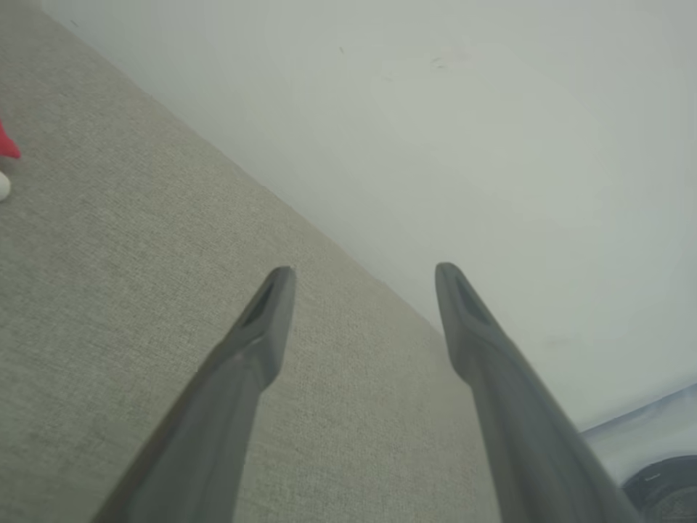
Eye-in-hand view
direct distance the surface at x=398, y=281–the surface at x=622, y=365:
74.3 cm
range to the surface at x=658, y=195:
62.2 cm
the surface at x=398, y=281 depth (from camera):
73.0 cm
